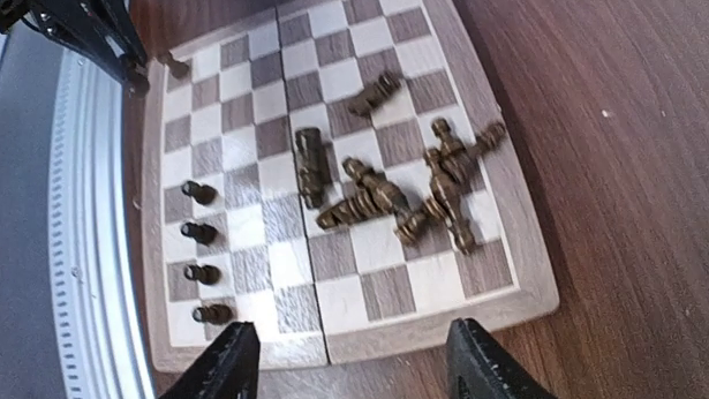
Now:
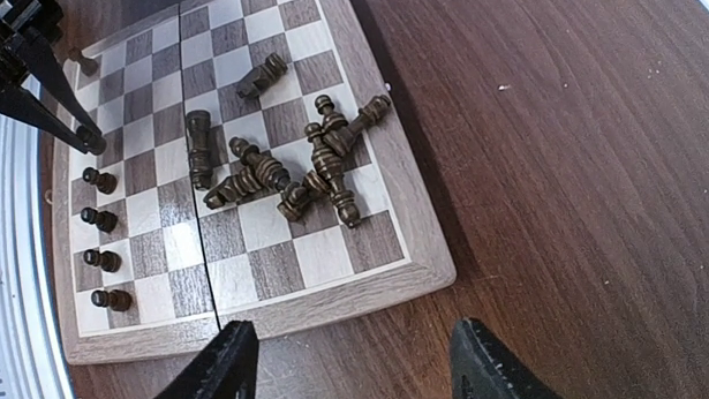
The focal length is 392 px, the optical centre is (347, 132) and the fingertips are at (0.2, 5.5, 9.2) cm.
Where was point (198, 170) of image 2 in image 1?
[310, 190]
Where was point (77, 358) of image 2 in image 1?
[167, 366]
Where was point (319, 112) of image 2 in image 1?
[436, 136]
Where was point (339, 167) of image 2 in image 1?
[457, 195]
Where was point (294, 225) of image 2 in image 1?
[408, 249]
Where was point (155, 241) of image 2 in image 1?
[258, 257]
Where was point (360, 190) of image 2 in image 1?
[475, 217]
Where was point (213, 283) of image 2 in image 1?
[322, 302]
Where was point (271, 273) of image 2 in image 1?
[382, 295]
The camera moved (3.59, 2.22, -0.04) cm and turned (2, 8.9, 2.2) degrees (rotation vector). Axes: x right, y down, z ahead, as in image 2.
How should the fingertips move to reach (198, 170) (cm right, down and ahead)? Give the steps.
In image 1: (310, 190)
Lens distortion: too large to triangulate
Estimated depth ~ 23.8 cm
Right of the camera ~ -9.5 cm
Down from the camera ~ 2.4 cm
From the fingertips = (right, down, depth) - fingertips = (-9.5, 2.4, 23.8) - (0.2, 5.5, 9.2) = (-9.7, -3.1, 14.6) cm
Would closing now pinch that exact spot? no
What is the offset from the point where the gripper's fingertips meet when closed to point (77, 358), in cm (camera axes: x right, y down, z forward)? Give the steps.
In image 1: (167, 366)
Lens distortion: too large to triangulate
Estimated depth ~ 20.4 cm
Right of the camera ~ -19.5 cm
Down from the camera ~ 16.3 cm
From the fingertips = (right, down, depth) - fingertips = (-19.5, 16.3, 20.4) - (0.2, 5.5, 9.2) = (-19.7, 10.8, 11.2) cm
Would closing now pinch that exact spot? no
